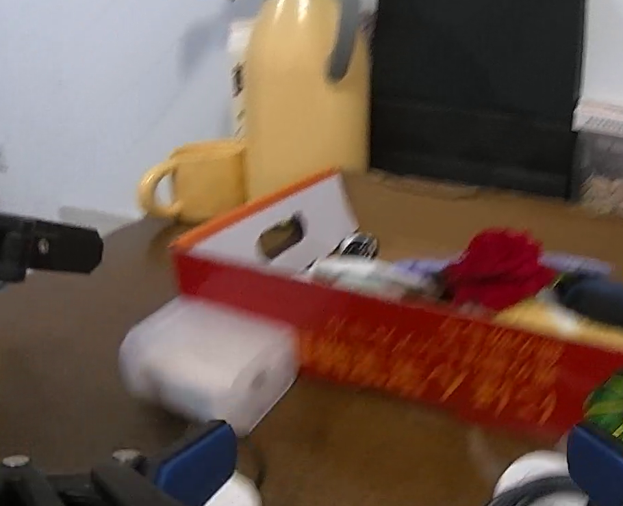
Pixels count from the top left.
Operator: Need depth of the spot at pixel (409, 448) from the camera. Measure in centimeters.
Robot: 23.9 centimeters, roughly.
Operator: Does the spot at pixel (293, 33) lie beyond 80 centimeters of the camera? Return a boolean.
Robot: False
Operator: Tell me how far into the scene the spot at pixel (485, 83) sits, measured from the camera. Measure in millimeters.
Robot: Somewhere near 530 millimeters.
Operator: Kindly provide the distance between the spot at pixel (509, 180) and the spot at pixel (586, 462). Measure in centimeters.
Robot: About 48.7 centimeters.
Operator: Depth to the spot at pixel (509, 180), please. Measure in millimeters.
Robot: Approximately 543 millimeters.
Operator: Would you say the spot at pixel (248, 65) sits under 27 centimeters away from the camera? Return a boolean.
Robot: False
